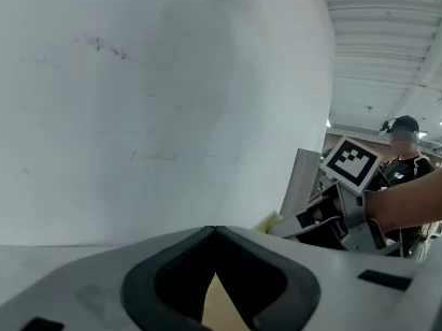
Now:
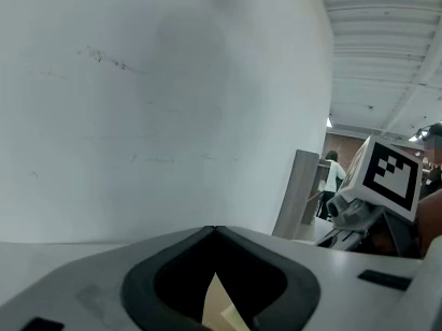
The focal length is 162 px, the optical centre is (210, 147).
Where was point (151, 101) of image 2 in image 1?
[152, 94]
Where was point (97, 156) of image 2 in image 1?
[93, 153]
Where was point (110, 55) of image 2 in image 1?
[109, 44]
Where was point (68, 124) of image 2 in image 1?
[62, 117]
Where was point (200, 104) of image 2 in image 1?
[204, 100]
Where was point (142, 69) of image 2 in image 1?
[143, 60]
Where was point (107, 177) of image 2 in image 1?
[103, 176]
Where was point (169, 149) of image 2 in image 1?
[170, 147]
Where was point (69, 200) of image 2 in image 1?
[63, 200]
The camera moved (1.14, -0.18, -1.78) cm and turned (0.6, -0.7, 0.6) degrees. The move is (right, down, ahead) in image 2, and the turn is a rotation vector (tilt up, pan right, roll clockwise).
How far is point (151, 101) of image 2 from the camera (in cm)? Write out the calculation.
Match in image 1: (152, 94)
Lens distortion: small
Corrected for the turn = (152, 94) rotated by (-0.6, 0.7, -0.6) degrees = (154, 97)
Parallax in y = 97 − 101 = -4 px, too small to triangulate
Depth by eye ≈ 27.5 cm
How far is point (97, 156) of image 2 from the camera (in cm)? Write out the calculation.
Match in image 1: (93, 153)
Lens distortion: too large to triangulate
Depth by eye ≈ 22.9 cm
